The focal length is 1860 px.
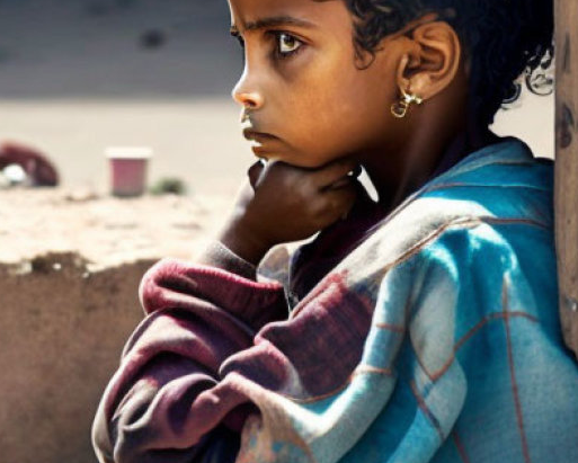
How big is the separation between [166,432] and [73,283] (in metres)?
1.33

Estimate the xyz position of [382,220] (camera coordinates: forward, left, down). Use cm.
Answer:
(248, -12, -1)

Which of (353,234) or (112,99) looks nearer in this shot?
(353,234)

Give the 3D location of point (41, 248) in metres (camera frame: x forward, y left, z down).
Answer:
(3.68, 0.49, 0.03)

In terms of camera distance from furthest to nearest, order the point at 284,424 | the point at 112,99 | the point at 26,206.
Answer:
1. the point at 112,99
2. the point at 26,206
3. the point at 284,424

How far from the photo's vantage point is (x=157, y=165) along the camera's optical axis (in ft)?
21.7

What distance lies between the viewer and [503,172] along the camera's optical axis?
2.43 metres

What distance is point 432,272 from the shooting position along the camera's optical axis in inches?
88.7

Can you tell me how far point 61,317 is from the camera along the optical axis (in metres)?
3.65

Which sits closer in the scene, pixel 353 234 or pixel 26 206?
pixel 353 234

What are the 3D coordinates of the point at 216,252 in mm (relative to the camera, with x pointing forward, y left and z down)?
(2582, 100, 30)

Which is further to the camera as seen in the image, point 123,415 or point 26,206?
point 26,206

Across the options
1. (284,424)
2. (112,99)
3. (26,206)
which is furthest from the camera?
(112,99)

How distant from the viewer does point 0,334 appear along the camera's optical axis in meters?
3.67

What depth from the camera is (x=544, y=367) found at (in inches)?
90.4

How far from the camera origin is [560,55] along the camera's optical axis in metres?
2.36

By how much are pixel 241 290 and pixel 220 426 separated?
0.22 m

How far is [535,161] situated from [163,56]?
7224 mm

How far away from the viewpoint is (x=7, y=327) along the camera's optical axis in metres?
3.66

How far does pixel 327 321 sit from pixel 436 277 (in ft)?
0.50

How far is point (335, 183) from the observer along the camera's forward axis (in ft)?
8.36

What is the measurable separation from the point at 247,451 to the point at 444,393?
0.84 ft

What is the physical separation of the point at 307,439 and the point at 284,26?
56cm
